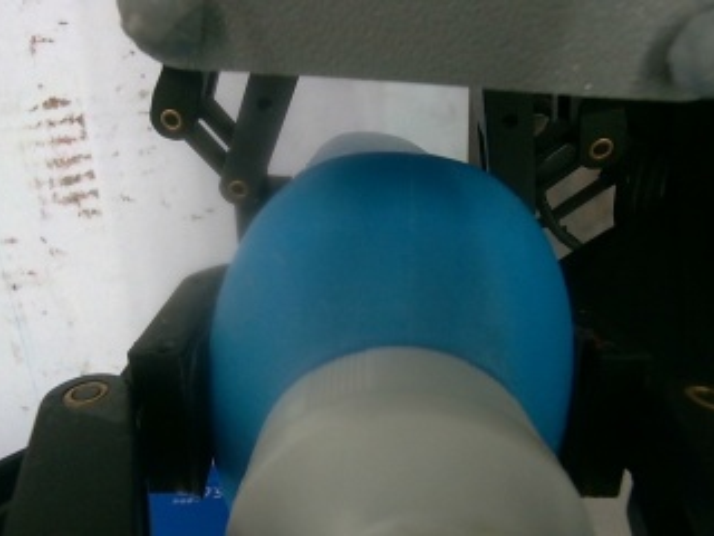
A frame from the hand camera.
Q: Of the surface at column 433, row 385 and the surface at column 134, row 329, is the latter farther from the camera? True or false?
A: True
Q: If you measured straight from the surface at column 134, row 329 to the surface at column 45, row 161 with a ruler, what would you get (millimetres)?
A: About 119 mm
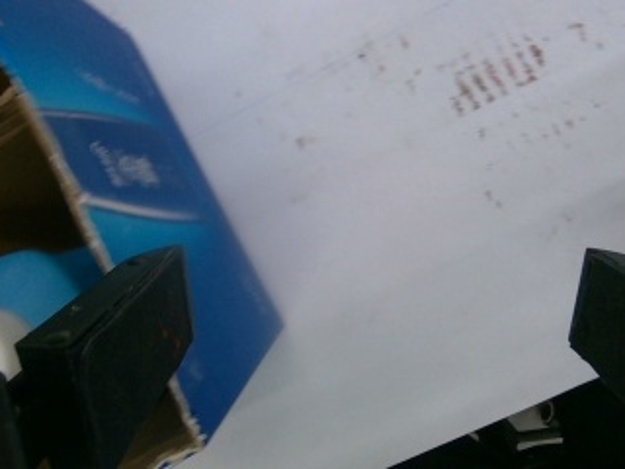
Q: If you measured straight from the surface at column 266, row 153 to the surface at column 456, row 253 with a ruler, what would you get (millimetres)?
A: About 159 mm
